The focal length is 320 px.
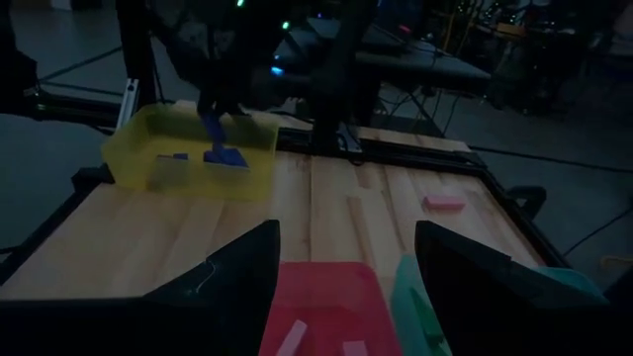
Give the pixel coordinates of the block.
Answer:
[214, 129]

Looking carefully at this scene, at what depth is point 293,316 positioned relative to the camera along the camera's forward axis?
14.31 inches

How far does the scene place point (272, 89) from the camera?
0.441 metres

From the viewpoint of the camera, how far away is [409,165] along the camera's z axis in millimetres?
701

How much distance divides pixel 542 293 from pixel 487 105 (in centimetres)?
462.8

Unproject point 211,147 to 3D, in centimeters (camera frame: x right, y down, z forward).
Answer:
(-20.7, -6.0, 61.3)

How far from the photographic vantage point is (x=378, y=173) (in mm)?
655

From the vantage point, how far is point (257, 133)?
2.075 feet

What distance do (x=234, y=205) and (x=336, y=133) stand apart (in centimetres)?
29.0

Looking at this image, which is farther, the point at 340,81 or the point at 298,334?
the point at 340,81

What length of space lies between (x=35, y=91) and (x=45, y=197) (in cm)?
30.0

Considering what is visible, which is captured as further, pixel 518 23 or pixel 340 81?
pixel 518 23

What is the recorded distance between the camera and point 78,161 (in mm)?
511

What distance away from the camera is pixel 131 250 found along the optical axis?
402mm

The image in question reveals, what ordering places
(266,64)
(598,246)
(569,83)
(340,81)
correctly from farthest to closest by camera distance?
(569,83) > (598,246) > (340,81) > (266,64)

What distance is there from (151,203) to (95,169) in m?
0.120

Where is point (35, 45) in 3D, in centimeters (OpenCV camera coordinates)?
(-280.9, -131.6, 314.7)

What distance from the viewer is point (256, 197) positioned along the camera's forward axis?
51.7 centimetres
